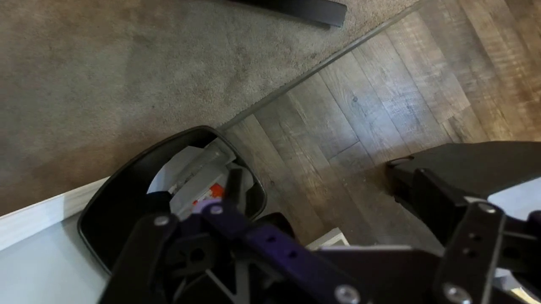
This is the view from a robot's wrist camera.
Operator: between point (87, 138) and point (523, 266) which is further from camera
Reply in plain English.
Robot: My answer is point (87, 138).
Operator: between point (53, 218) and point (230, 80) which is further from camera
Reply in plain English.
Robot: My answer is point (230, 80).
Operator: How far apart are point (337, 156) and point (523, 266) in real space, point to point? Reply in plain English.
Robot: 1.17 m or so.
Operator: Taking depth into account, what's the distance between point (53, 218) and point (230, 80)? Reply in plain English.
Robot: They're about 0.74 m apart.
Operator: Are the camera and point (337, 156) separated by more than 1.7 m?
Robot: No
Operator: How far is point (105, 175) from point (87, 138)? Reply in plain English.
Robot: About 0.16 m apart.
